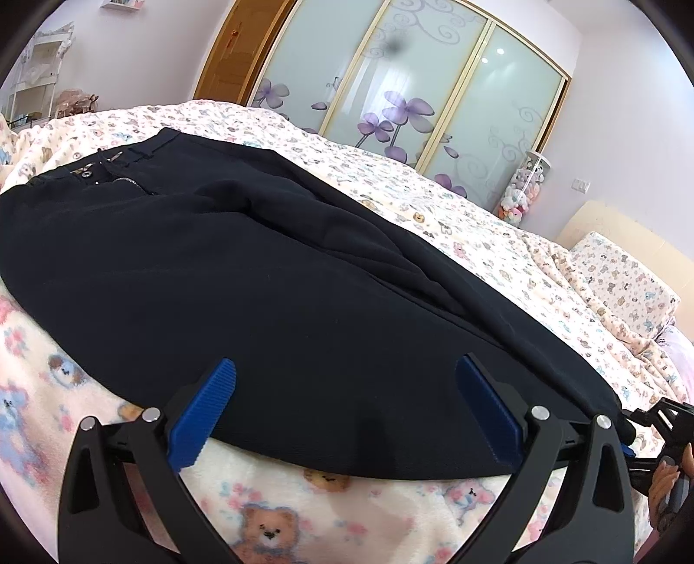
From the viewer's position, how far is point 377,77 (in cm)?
161.1

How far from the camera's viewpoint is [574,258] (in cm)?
91.2

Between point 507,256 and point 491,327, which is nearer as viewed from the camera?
point 491,327

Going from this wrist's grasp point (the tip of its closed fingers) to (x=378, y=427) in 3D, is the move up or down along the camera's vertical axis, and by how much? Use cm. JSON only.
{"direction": "down", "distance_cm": 3.8}

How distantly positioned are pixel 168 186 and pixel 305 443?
0.884ft

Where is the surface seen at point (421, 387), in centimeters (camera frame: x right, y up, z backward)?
(4.7, -6.5, -15.6)

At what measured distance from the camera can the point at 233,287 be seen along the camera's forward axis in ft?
0.491

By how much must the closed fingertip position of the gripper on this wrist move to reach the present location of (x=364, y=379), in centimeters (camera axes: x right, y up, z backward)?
(1.0, -1.9, -1.3)

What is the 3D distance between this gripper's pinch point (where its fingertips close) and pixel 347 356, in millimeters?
22

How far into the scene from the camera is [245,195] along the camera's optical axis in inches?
8.65

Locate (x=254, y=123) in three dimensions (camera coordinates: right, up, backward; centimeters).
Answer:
(-27.7, 48.4, -66.2)

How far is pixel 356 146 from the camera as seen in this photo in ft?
6.310

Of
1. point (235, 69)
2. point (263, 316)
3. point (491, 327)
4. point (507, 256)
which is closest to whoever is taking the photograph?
point (263, 316)

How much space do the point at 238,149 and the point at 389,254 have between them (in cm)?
31.1

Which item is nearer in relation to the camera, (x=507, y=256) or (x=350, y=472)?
(x=350, y=472)

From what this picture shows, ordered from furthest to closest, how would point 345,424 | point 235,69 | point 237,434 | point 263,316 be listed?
point 235,69
point 263,316
point 345,424
point 237,434

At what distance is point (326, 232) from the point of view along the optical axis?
24.4 cm

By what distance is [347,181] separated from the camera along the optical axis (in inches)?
19.16

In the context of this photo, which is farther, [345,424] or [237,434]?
[345,424]

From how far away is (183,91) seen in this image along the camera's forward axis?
1.979 metres

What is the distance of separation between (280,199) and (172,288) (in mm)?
138

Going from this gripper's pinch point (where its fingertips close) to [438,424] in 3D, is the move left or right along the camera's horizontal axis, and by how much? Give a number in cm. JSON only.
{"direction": "right", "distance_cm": 5.5}

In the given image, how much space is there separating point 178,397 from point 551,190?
7.442ft

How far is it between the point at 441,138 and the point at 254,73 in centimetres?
165.0

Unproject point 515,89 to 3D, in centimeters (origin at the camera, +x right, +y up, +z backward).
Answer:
(142.1, 164.7, -145.2)

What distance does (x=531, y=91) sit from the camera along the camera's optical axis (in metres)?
1.417

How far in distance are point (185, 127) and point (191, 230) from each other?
18.05 inches
